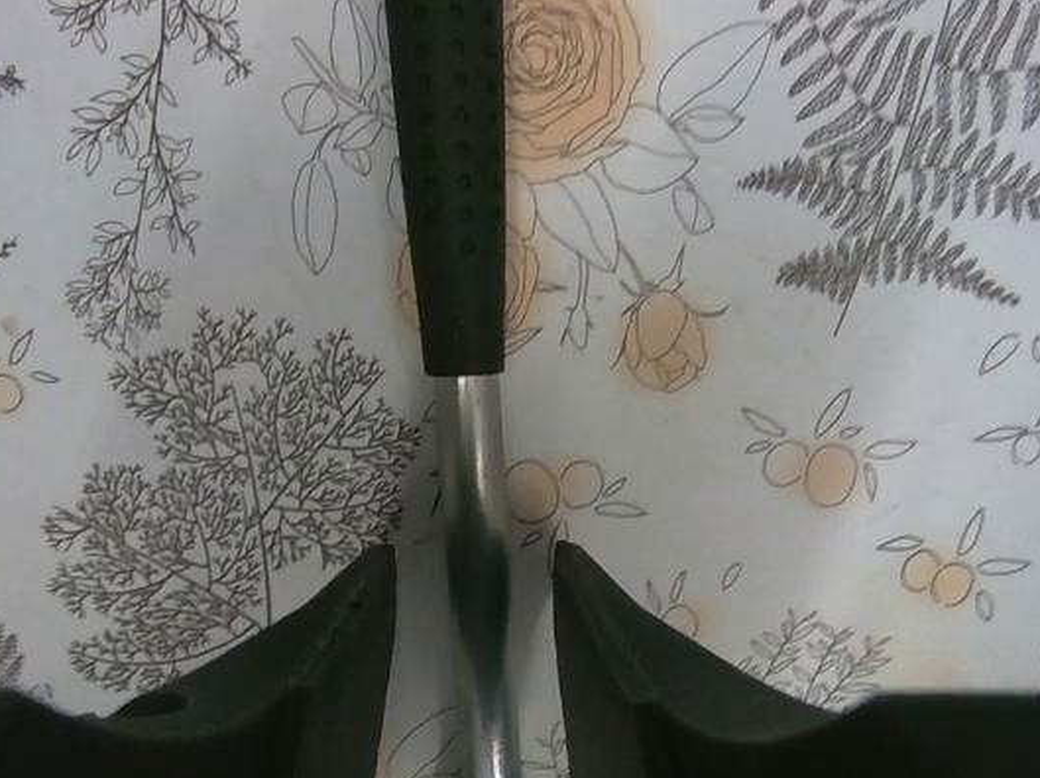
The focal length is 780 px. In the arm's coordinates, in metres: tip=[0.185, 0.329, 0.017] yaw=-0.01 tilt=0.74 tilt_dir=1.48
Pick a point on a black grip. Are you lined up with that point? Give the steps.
Black grip: at (443, 22)
Going straight down, the gripper lands at: (473, 561)
Gap right in the image ≈ -0.005 m
Gap up in the image ≈ 0.093 m
Image right, in the arm's axes = (cos(yaw), sin(yaw)) = (cos(-0.01), sin(-0.01)) = (1.000, -0.010)
Image up, in the arm's axes = (-sin(yaw), cos(yaw)) = (0.010, 1.000)
Move = gap right × image right + gap up × image up = -0.005 × (1.000, -0.010) + 0.093 × (0.010, 1.000) = (-0.004, 0.093) m
Target = tip + move = (0.185, 0.329) + (-0.004, 0.093) = (0.181, 0.422) m
Distance to move = √((-0.004)² + 0.093²) = 0.093 m
Lined up (within 0.02 m)? 0.093 ≥ 0.02, so no
